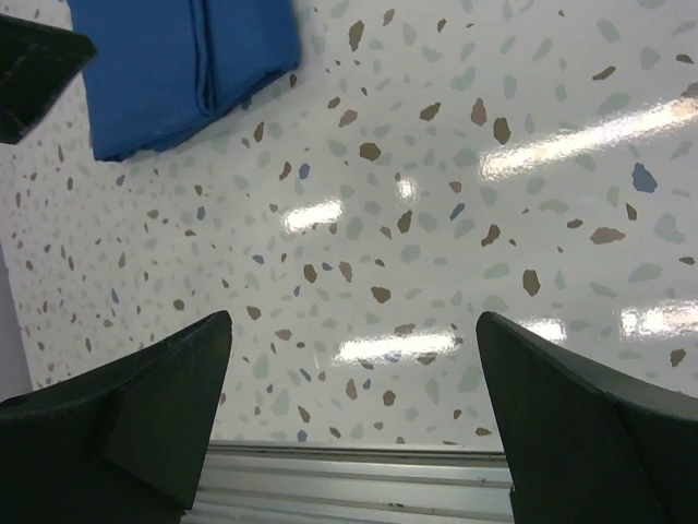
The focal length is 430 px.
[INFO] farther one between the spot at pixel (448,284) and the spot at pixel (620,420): the spot at pixel (448,284)
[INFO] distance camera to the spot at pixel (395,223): 0.376 metres
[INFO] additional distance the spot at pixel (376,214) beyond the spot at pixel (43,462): 0.323 metres
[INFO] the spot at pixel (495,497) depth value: 0.362 metres
